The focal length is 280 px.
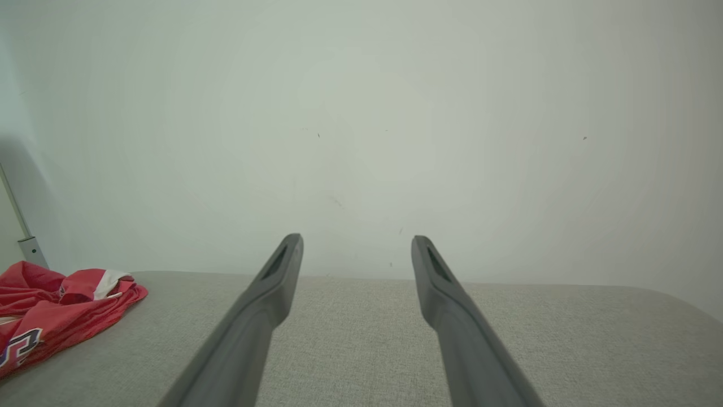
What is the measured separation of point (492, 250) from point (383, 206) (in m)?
0.271

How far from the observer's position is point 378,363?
27.5 cm

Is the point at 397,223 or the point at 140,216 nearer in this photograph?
the point at 397,223

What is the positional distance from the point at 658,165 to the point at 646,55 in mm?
203

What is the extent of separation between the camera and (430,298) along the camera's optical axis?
85mm

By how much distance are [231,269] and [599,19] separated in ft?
3.366

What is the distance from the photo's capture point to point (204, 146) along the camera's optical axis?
28.81 inches

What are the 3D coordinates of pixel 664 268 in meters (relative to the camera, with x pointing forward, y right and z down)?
(0.562, 0.645, 0.097)

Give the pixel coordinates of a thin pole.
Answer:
(24, 225)

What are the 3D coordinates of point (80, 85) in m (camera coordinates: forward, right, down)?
(0.758, -0.799, -0.390)

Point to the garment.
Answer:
(56, 310)

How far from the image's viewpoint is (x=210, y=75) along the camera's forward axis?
0.668 meters

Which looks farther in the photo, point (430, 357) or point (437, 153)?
point (437, 153)

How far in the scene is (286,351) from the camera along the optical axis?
299 mm

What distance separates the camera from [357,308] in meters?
0.370

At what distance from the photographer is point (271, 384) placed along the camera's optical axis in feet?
0.855

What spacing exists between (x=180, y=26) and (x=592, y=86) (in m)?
0.900

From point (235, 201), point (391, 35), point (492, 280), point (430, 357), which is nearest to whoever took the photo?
point (430, 357)

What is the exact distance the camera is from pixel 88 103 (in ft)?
2.529
